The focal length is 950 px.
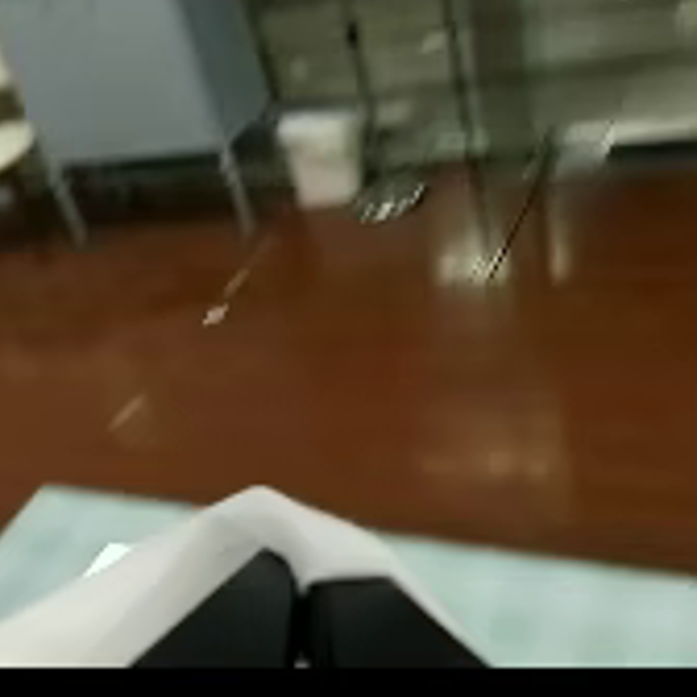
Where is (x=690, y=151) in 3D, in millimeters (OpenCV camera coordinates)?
(1224, -706, 3519)

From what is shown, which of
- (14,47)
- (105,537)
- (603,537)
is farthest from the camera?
(14,47)

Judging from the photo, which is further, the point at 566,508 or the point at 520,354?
the point at 520,354

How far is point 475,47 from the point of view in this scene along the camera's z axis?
12.021ft

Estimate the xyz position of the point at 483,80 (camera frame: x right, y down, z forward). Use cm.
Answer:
(51.6, -103.0, 373.2)

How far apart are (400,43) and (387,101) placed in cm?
24.0

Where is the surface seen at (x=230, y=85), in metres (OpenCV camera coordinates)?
(-0.447, -0.994, 3.600)

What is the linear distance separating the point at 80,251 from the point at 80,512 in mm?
3147

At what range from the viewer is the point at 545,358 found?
9.000 feet

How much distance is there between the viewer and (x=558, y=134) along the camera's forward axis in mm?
3789

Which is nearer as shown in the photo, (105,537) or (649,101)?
(105,537)

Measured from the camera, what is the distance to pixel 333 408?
2779 mm

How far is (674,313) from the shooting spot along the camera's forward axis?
2.767 meters

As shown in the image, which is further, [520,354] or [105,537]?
[520,354]

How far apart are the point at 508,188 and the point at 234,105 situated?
1.086 metres

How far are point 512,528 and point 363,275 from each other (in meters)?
1.361

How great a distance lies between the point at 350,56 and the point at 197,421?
1756 millimetres

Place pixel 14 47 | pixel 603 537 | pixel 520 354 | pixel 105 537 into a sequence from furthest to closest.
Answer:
pixel 14 47
pixel 520 354
pixel 603 537
pixel 105 537

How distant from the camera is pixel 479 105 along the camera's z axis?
12.420ft

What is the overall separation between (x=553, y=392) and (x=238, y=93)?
179.7 cm

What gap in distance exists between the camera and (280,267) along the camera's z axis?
3.551 meters

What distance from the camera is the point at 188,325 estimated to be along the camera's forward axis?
3.359 m

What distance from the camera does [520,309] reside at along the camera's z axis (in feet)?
9.759
